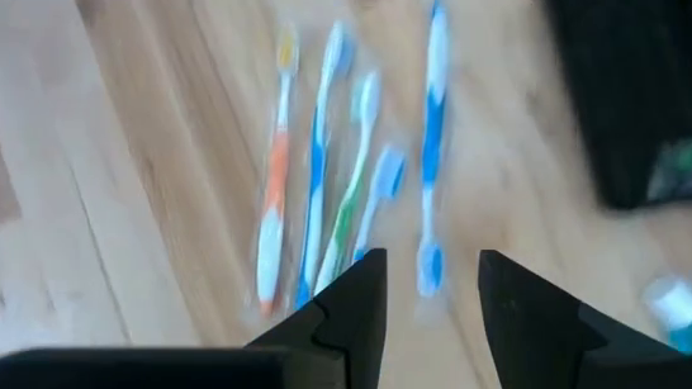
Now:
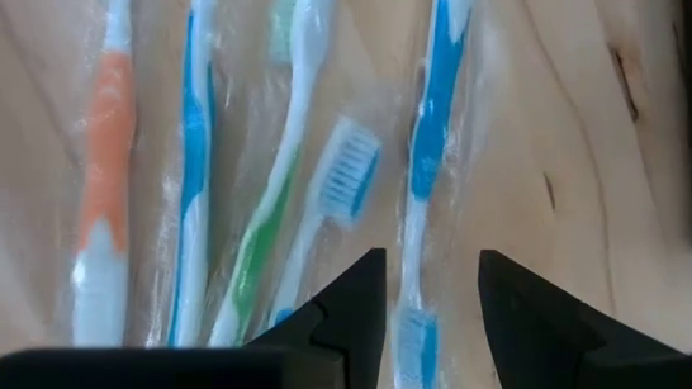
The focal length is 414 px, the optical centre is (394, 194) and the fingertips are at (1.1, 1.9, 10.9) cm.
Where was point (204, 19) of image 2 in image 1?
[322, 109]
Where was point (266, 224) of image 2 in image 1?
[351, 198]
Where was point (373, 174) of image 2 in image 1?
[402, 173]
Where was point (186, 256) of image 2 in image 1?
[312, 215]
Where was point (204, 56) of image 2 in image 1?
[322, 124]
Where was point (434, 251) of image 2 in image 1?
[438, 211]
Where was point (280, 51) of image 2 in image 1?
[355, 117]
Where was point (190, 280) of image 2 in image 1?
[315, 227]
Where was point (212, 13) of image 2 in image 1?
[325, 106]
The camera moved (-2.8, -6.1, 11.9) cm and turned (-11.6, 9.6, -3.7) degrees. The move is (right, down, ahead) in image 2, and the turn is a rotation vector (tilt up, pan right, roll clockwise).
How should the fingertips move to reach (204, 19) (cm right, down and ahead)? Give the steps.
Same point in image 1: (322, 109)
Lens distortion: small
Corrected for the turn = (322, 109) rotated by (11.6, -9.6, 3.7) degrees = (249, 3)
Parallax in x = 249 − 204 = 45 px
Pixels from centre = 249 − 394 = -145 px
Depth = (focal length × move right − pixels from centre × move ahead) / parallax = (414 × (-2.8) − (-145) × 11.9) / 45 = (-1159.2 − (-1725.5)) / 45 = 566.3 / 45 = 12.6 cm
Right of the camera = (x − centre x) × depth / focal length = (204 − 394) × 12.6 / 414 = -5.8 cm
Down from the camera = (y − centre y) × depth / focal length = (19 − 194) × 12.6 / 414 = -5.3 cm
Offset = (right, down, depth) − fingertips = (-5.8, -5.3, 12.6) − (1.1, 1.9, 10.9) = (-6.9, -7.2, 1.7) cm
Is that point where the fingertips would close? no
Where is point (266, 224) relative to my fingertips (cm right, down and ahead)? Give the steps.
Same point in image 1: (351, 198)
Lens distortion: small
Corrected for the turn = (351, 198) rotated by (11.6, -9.6, 3.7) degrees = (280, 106)
Parallax in y = 106 − 224 = -118 px
Pixels from centre = 106 − 194 = -88 px
Depth = (focal length × move down − pixels from centre × move ahead) / parallax = (414 × (-6.1) − (-88) × 11.9) / (-118) = (-2525.4 − (-1047.2)) / (-118) = -1478.2 / (-118) = 12.5 cm
Right of the camera = (x − centre x) × depth / focal length = (266 − 394) × 12.5 / 414 = -3.9 cm
Down from the camera = (y − centre y) × depth / focal length = (224 − 194) × 12.5 / 414 = 0.9 cm
Offset = (right, down, depth) − fingertips = (-3.9, 0.9, 12.5) − (1.1, 1.9, 10.9) = (-5.0, -1.0, 1.6) cm
Is that point where the fingertips would close? no
